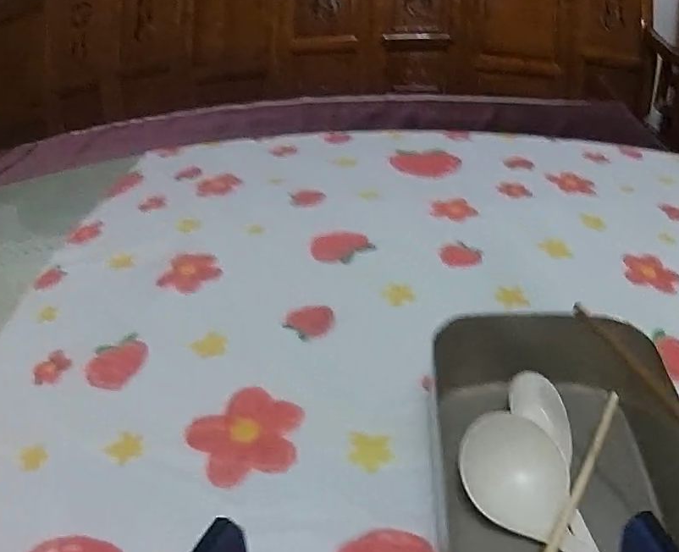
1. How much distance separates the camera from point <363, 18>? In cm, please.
118.1 centimeters
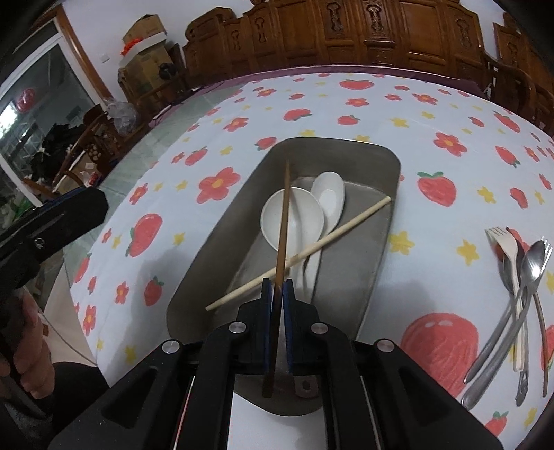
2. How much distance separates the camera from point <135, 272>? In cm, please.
24.3 centimeters
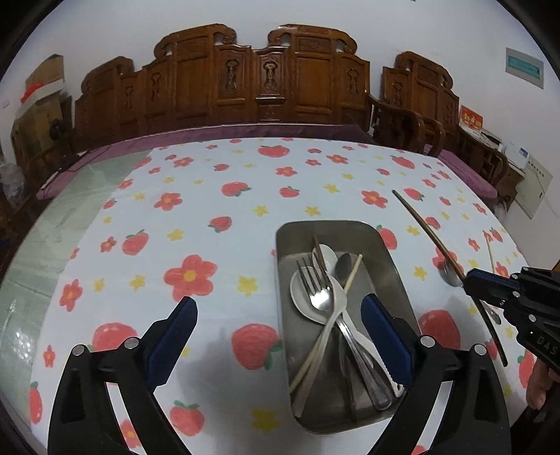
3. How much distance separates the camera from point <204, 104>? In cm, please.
101.9 centimeters
